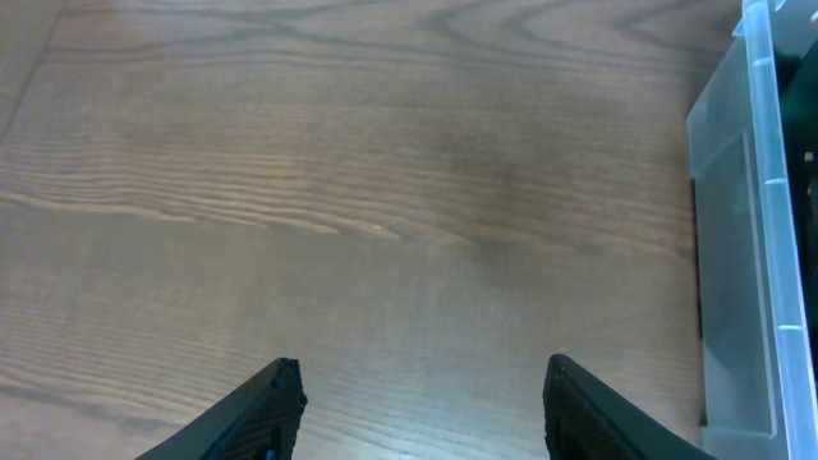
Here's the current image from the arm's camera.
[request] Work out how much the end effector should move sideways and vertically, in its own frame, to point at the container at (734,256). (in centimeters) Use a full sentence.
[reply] Aligning the claw with the container at (734,256) in the gripper frame takes 21.5 cm to the right and 6.3 cm down.
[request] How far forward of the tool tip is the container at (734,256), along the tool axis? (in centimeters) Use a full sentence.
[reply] Depth-wise, along the approach, the container at (734,256) lies in front of the fingers by 16.8 cm.
